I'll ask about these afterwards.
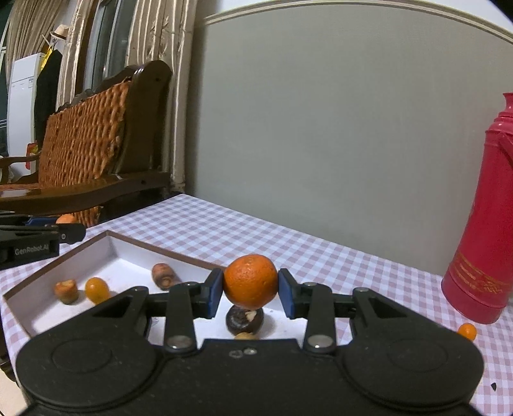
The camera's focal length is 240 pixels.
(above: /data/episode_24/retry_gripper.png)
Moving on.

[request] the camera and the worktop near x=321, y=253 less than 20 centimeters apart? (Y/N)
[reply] N
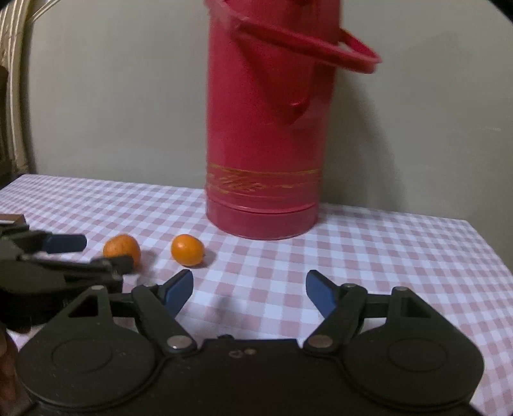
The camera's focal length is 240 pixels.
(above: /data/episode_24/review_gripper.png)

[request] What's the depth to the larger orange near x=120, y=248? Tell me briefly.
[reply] Maybe 18.8 centimeters.
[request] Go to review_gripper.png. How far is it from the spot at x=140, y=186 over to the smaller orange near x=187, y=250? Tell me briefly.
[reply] I get 25.4 centimeters.
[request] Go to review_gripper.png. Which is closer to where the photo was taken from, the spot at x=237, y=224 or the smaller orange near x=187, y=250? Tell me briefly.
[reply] Going with the smaller orange near x=187, y=250.
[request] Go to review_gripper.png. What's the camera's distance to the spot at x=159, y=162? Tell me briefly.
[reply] Somewhere near 43.1 centimeters.
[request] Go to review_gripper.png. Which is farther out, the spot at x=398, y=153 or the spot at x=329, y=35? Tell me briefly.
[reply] The farther one is the spot at x=398, y=153.
